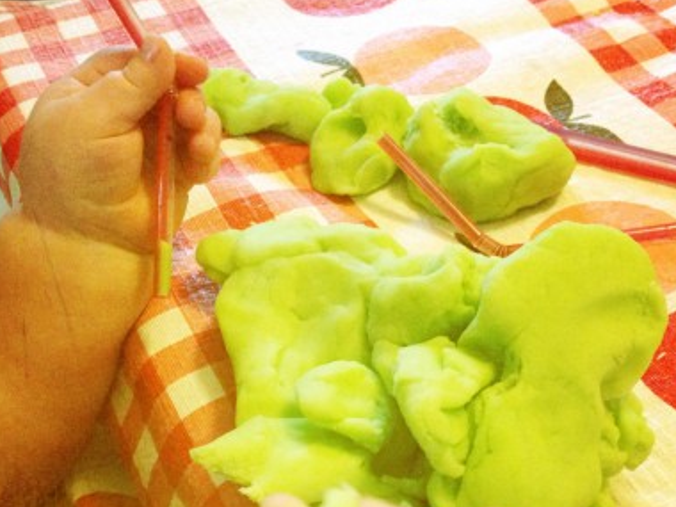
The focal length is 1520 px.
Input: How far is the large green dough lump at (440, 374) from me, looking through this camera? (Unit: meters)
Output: Approximately 0.439 meters.
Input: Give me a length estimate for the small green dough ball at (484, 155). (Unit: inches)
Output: Approximately 2.5 inches.
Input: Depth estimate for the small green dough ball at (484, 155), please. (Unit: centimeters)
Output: Approximately 57.1 centimeters.
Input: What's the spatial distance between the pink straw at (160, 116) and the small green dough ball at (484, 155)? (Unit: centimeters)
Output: Approximately 13.0 centimeters.
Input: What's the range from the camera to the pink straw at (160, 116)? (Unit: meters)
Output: Approximately 0.507 meters.
